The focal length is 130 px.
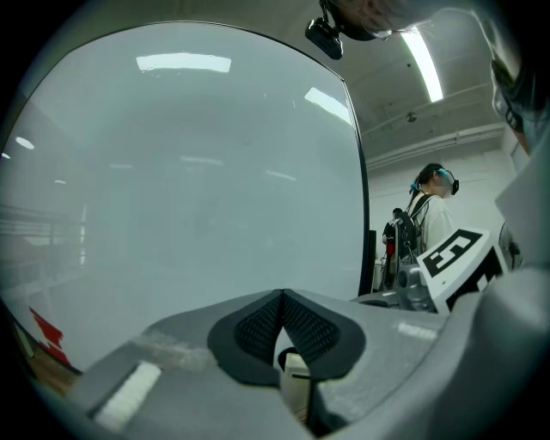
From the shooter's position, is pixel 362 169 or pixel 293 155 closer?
pixel 293 155

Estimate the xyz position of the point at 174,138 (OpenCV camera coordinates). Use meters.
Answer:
(-0.135, -0.110, 0.129)

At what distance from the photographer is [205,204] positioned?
0.489 feet

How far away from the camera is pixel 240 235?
166 mm

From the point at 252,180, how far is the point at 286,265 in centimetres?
13.4

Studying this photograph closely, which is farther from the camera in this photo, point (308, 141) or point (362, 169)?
point (362, 169)

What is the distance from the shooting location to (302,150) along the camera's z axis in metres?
0.21

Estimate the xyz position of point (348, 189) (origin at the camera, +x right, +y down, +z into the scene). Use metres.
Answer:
(0.153, -0.068, 0.251)

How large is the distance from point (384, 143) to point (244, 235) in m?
3.53

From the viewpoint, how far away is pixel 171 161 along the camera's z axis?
0.13 metres

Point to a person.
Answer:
[434,215]

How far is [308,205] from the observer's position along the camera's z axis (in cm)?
20.8

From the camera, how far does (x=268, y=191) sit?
18.2 centimetres

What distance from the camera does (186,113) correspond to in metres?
0.13

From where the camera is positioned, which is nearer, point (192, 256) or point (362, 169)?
point (192, 256)

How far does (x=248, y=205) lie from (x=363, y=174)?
296mm

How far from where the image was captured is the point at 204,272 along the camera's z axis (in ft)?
0.48

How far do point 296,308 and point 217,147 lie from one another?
0.657 feet
